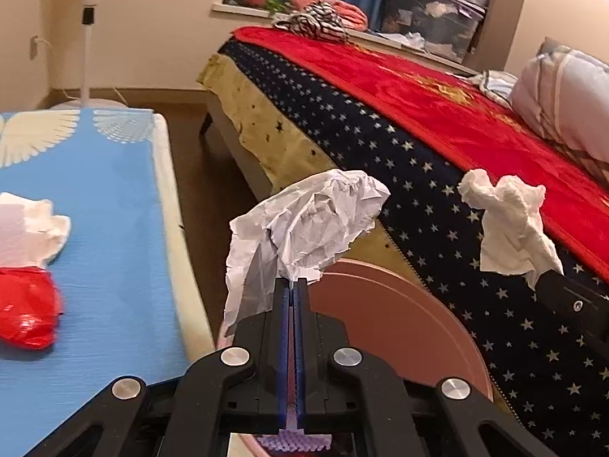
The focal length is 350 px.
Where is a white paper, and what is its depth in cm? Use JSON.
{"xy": [305, 226], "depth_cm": 13.2}
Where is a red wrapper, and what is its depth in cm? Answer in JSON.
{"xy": [16, 305], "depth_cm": 17.4}
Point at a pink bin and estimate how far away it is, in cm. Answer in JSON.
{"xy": [390, 318], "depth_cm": 35.6}
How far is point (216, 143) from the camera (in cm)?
132.2
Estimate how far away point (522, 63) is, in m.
2.124
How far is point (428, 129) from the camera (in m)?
0.387
